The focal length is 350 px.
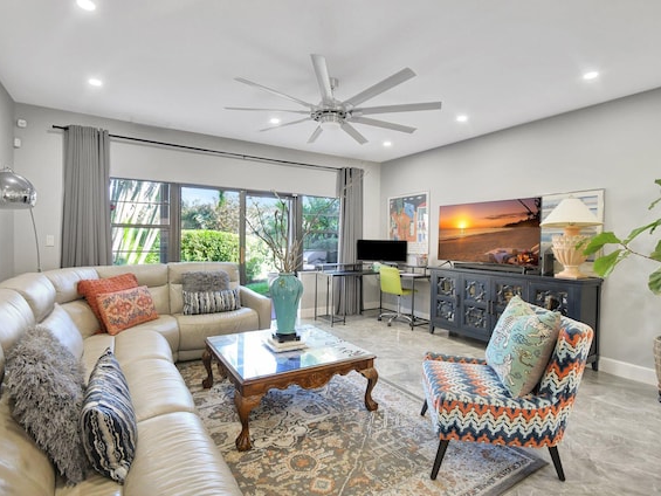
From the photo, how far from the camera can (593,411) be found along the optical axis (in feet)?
8.47

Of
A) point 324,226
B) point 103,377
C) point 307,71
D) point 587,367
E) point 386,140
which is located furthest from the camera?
point 324,226

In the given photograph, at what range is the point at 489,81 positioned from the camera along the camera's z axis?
2.94 metres

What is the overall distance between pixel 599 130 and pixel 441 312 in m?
2.56

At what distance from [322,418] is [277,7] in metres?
2.62

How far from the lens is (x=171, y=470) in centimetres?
117

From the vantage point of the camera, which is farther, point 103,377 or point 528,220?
point 528,220

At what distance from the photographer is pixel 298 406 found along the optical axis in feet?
8.27

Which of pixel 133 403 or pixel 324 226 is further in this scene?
pixel 324 226

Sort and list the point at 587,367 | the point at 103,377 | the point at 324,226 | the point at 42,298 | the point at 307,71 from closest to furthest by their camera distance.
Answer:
the point at 103,377 < the point at 42,298 < the point at 307,71 < the point at 587,367 < the point at 324,226

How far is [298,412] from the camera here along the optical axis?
2.44 metres

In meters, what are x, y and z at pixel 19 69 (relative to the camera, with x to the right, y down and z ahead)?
(-2.57, -1.47, 2.83)

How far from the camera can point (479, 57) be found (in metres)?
2.57

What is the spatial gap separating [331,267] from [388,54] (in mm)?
3720

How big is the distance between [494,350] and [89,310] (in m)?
3.22

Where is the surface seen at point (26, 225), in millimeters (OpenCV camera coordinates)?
(-3193, -240, 3593)

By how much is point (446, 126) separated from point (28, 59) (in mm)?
4013

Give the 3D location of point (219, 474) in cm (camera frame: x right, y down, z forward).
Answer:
(-38, 78, 118)

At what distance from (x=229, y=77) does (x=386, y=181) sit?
3634mm

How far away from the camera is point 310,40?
237 cm

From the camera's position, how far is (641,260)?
124 inches

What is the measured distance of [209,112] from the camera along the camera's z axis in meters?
3.75
